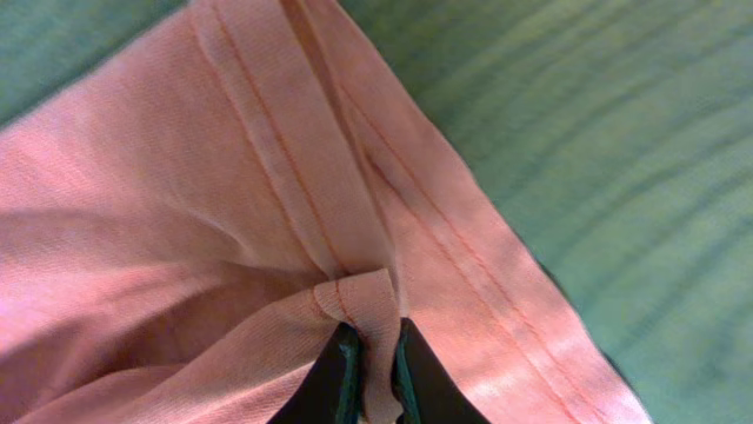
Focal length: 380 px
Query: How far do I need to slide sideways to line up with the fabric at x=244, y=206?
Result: Left: 3.3cm.
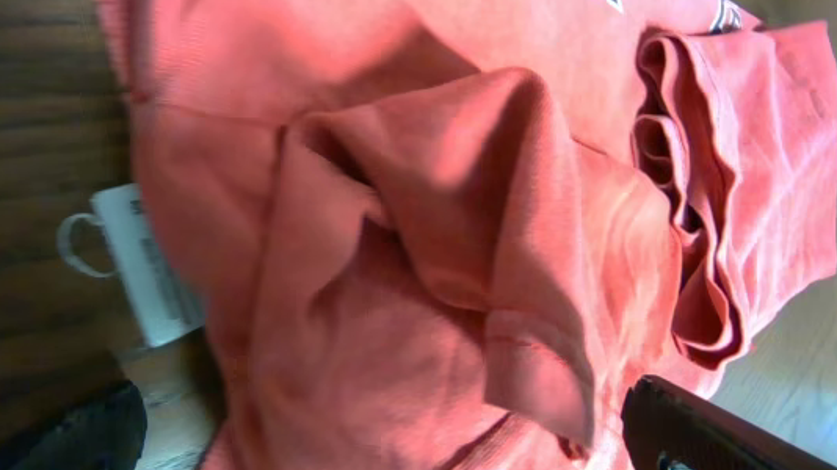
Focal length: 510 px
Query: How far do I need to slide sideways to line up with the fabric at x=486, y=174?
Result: Right: 2.4cm.
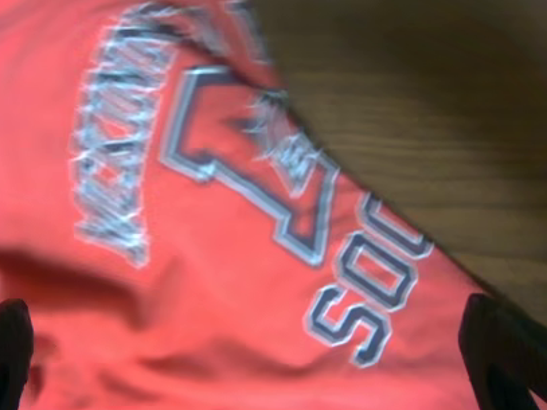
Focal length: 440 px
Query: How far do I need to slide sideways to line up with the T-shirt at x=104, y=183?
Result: Left: 8.2cm.
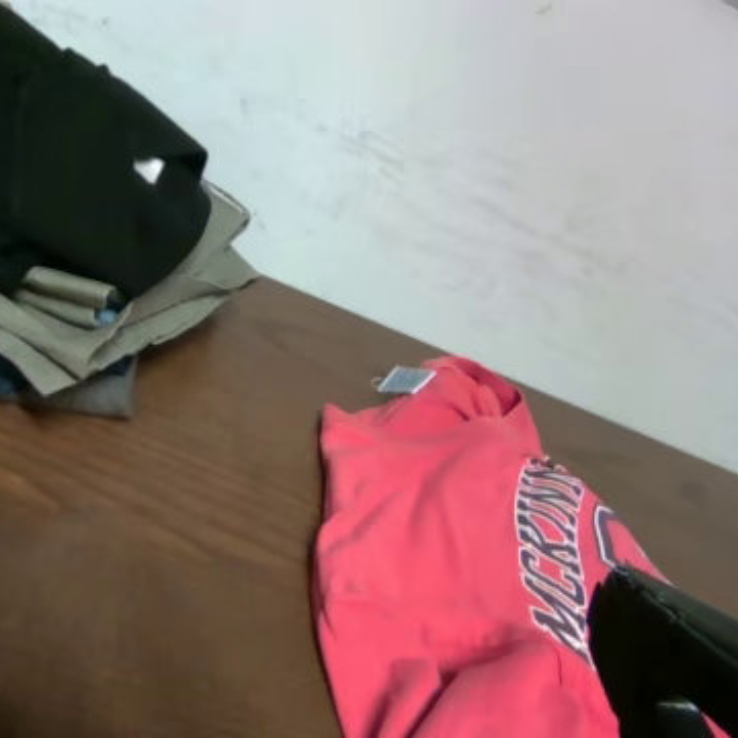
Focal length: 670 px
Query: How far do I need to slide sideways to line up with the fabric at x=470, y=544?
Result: Right: 11.1cm.
